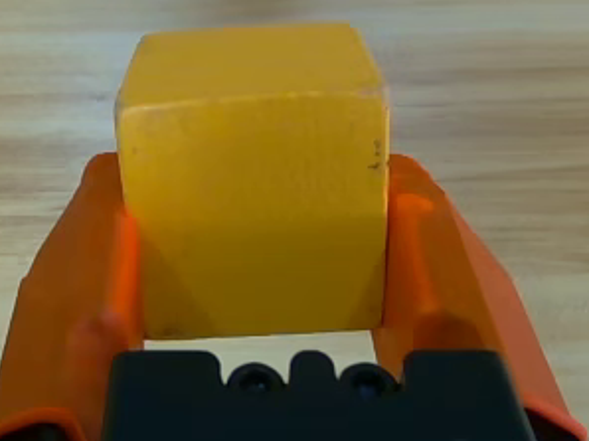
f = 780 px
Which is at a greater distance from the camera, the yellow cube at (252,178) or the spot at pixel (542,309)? spot at pixel (542,309)
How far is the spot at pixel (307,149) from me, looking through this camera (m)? 0.117
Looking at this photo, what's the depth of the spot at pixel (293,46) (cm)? 13.0
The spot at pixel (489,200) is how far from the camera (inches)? 11.5
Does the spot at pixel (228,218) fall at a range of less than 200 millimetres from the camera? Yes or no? Yes
